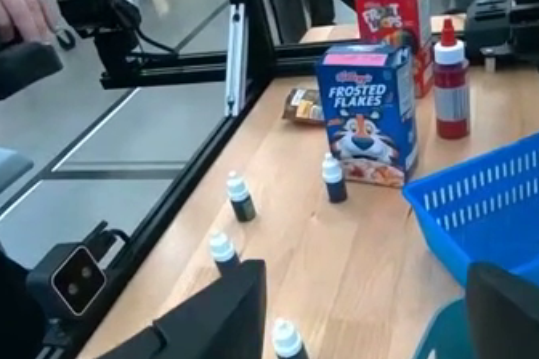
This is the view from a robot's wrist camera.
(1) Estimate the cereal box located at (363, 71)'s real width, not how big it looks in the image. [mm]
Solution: roughly 79 millimetres
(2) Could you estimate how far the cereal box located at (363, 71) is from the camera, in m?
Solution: roughly 0.428 metres
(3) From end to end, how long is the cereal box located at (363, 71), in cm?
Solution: roughly 12.8 centimetres
